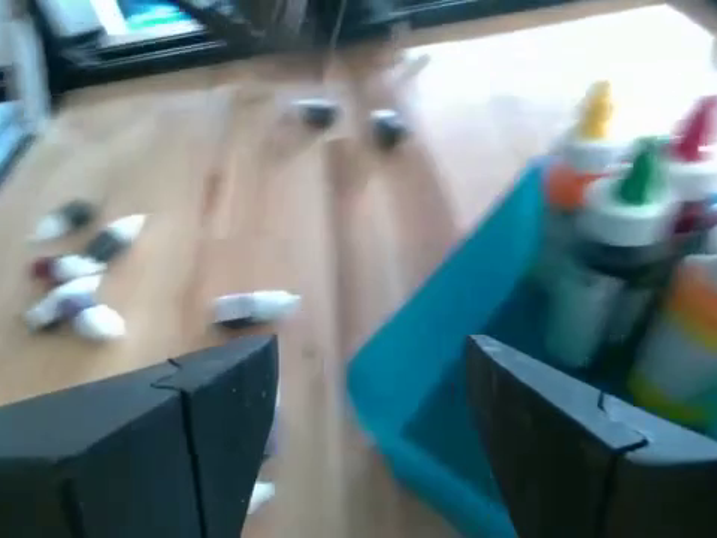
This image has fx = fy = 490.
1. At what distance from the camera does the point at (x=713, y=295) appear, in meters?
0.173 meters
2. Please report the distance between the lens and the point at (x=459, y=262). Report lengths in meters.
0.228 meters
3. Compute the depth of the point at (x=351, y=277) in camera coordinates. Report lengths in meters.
0.311 meters
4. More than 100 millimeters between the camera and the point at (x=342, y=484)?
yes
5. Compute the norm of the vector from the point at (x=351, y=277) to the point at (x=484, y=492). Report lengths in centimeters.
14.7 centimeters
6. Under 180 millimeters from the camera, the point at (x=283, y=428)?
no
